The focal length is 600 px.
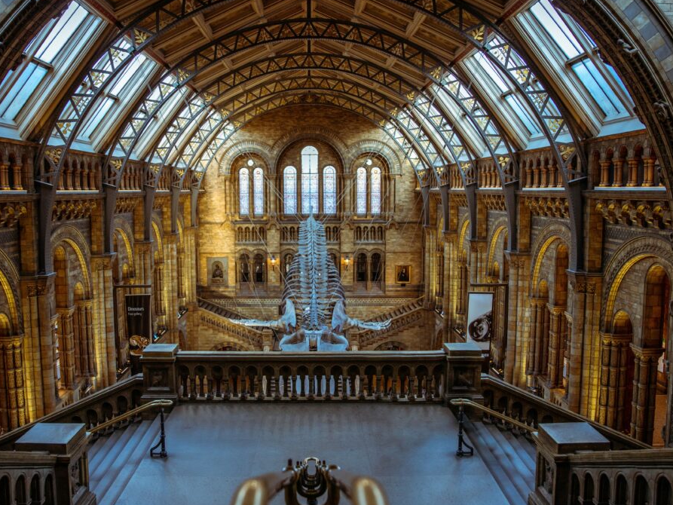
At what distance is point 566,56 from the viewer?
43.8 ft

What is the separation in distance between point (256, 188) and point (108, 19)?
23.6 meters

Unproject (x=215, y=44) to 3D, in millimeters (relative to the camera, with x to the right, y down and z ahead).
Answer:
(-3484, -5975, 17049)

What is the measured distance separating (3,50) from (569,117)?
12072mm

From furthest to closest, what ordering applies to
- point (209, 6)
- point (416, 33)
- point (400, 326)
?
point (400, 326)
point (416, 33)
point (209, 6)

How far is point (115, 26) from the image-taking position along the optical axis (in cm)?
1337

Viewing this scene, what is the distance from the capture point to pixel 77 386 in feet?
58.2

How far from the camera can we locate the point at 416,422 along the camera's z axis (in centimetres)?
892

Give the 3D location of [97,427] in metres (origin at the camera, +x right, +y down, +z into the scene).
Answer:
(-3.12, 2.28, 7.67)

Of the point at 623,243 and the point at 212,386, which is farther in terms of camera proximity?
the point at 623,243

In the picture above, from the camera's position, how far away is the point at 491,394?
379 inches

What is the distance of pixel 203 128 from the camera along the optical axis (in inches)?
1178

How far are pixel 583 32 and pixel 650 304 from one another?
6.12 meters

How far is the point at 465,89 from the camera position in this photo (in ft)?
63.6

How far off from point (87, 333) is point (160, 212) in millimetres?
10057

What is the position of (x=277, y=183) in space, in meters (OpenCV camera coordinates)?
(-3.57, -4.17, 36.14)

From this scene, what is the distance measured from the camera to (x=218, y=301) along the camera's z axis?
36213 millimetres

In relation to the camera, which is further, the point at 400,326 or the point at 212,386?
the point at 400,326

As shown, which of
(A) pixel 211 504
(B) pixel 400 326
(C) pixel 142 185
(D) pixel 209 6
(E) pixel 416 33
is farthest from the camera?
(B) pixel 400 326

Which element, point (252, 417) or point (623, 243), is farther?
point (623, 243)

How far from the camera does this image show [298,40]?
65.8 feet

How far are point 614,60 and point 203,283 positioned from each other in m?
30.1

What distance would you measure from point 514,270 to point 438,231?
1273 centimetres
